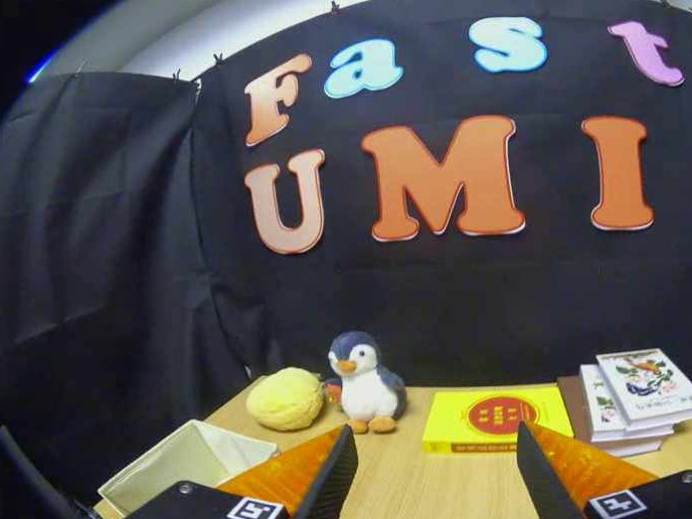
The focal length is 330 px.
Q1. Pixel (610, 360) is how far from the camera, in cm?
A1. I'd say 44.1 centimetres.

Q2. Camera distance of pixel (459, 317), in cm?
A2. 72.8 centimetres, roughly.

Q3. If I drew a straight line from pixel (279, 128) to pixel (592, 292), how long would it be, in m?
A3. ~1.004 metres

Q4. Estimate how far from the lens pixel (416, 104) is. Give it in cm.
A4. Looks like 70.8 centimetres.

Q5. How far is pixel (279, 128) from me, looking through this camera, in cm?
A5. I'd estimate 95.2 centimetres.

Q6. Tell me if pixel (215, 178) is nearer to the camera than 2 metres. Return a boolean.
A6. true

